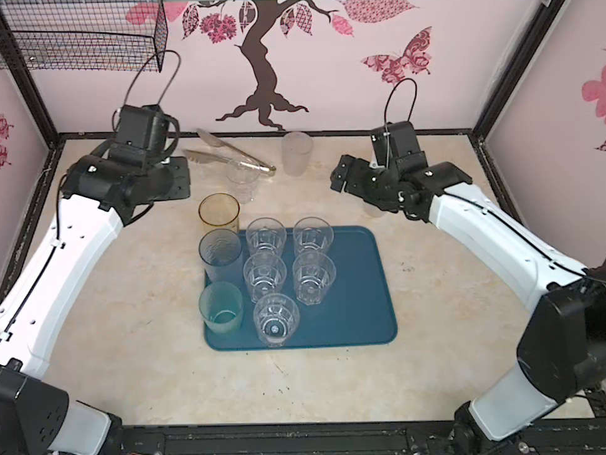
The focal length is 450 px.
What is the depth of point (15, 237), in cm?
108.5
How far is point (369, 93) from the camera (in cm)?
119.1
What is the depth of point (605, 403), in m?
0.848
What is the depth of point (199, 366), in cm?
86.0
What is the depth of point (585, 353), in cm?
45.3
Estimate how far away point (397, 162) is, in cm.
66.5
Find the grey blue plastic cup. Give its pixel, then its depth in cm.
(220, 249), 92.0 cm
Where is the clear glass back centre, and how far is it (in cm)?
(243, 179), 112.4 cm
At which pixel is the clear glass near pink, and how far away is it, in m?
(265, 235), 0.978 m
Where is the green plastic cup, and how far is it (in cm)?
(220, 302), 86.6 cm
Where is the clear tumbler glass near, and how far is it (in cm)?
(311, 272), 94.9 cm
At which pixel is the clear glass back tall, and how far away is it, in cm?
(297, 146), 111.2 cm
